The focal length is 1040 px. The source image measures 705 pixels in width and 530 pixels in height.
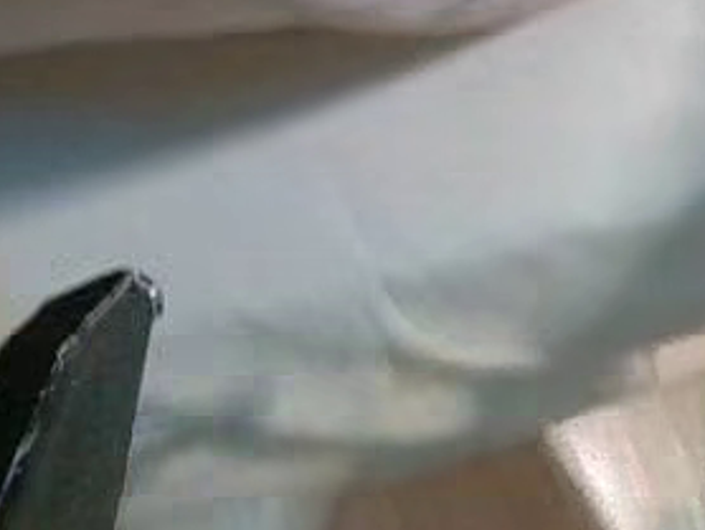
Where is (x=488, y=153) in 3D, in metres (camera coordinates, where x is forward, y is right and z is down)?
(0.203, 0.027, -0.022)

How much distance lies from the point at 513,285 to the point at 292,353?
0.157 ft

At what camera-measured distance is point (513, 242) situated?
8.30 inches

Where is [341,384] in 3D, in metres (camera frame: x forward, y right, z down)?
(0.223, -0.003, 0.025)

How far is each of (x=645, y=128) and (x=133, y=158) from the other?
103 mm

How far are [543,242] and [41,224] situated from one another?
0.324ft

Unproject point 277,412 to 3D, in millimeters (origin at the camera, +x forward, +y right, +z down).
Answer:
(223, -16, 30)

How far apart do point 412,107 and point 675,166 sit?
6.0 centimetres

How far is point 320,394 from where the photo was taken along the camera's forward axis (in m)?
0.22

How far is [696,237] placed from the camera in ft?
0.73

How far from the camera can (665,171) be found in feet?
0.70

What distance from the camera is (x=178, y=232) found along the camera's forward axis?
0.19 m

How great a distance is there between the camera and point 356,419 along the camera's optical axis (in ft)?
0.77

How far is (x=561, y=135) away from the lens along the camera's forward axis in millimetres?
205

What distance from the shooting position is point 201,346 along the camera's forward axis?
0.664ft

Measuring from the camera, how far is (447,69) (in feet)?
0.64

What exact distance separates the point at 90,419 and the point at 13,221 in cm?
9.2

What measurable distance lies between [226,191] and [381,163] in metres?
0.03
